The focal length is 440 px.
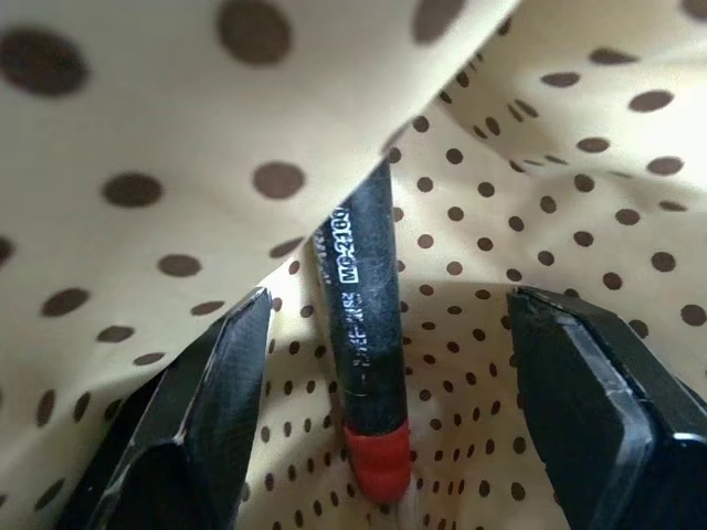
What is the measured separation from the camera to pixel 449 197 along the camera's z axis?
10.1cm

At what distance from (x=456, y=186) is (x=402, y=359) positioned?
44 millimetres

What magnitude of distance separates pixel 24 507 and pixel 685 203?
0.366 feet

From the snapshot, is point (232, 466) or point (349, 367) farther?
point (349, 367)

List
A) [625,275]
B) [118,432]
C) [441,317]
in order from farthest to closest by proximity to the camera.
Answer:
[441,317]
[625,275]
[118,432]

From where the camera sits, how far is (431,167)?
0.323 ft

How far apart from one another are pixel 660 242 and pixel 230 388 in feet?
0.27

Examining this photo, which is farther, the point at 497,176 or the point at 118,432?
the point at 497,176

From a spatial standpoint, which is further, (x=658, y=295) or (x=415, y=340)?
(x=415, y=340)

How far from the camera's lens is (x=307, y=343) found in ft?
0.40

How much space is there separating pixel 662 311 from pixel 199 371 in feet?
0.27

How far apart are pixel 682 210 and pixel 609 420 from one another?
4.0 cm

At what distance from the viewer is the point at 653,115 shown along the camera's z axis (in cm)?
6.1

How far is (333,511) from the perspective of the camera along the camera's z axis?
0.405 feet

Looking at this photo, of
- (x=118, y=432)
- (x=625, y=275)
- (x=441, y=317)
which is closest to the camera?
(x=118, y=432)

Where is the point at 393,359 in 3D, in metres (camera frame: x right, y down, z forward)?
(0.011, 0.023, 0.105)

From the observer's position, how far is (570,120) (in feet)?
0.21

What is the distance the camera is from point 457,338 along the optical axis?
11.7cm

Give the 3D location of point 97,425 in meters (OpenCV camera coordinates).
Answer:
(-0.038, 0.025, 0.066)

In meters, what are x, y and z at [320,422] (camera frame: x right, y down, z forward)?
(-0.008, 0.045, 0.125)

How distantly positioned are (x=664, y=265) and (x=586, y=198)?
0.02 metres

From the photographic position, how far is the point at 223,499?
68 millimetres

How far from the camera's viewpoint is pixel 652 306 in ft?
0.26
